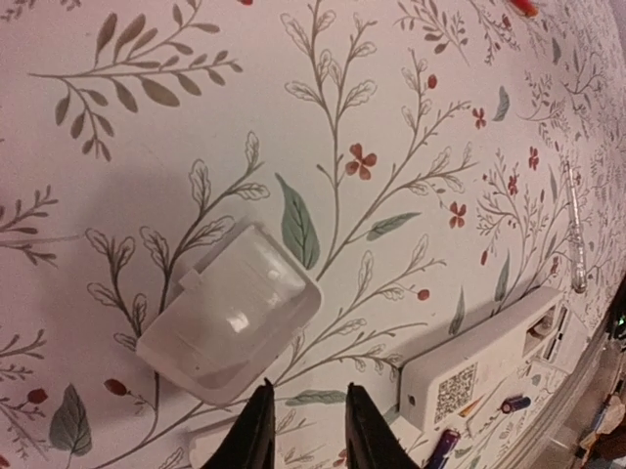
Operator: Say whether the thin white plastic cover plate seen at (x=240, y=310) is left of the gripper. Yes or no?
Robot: Yes.
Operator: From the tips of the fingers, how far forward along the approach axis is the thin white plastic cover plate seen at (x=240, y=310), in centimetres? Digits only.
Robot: 2.3
